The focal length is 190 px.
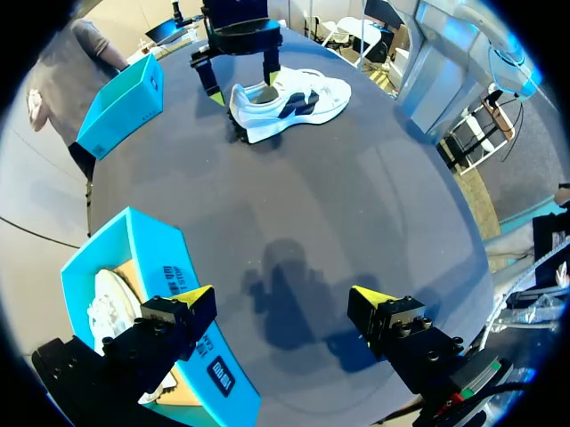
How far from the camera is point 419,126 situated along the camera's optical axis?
2.049ft

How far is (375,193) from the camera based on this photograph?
1.082ft

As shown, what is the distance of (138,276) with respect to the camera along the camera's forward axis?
0.162 metres

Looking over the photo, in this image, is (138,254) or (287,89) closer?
(138,254)

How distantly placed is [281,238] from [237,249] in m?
0.078

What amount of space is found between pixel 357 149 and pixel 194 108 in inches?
17.08

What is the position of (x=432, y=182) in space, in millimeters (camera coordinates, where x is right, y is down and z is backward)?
(348, -82, -334)

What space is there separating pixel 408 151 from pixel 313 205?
281 millimetres

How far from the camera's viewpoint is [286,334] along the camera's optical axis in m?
0.268

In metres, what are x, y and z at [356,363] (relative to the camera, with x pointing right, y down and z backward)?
(0.132, 0.263, -0.245)

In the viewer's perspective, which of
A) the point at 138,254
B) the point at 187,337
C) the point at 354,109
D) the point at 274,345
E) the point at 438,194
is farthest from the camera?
the point at 354,109

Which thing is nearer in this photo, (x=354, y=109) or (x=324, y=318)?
(x=324, y=318)

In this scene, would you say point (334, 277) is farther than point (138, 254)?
Yes

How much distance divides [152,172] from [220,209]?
222 millimetres

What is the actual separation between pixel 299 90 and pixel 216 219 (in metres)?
0.286

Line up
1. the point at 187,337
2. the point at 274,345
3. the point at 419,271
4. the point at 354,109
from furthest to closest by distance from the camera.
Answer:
1. the point at 354,109
2. the point at 419,271
3. the point at 274,345
4. the point at 187,337

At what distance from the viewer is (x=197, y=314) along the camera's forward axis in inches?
3.12

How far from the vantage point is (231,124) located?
38.7 centimetres

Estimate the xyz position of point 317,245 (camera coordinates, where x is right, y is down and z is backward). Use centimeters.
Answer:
(5.6, 4.7, -30.7)

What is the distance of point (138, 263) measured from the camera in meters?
0.166

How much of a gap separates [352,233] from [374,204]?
0.246 ft

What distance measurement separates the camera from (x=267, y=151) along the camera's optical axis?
360 mm

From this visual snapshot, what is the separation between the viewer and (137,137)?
0.404 metres
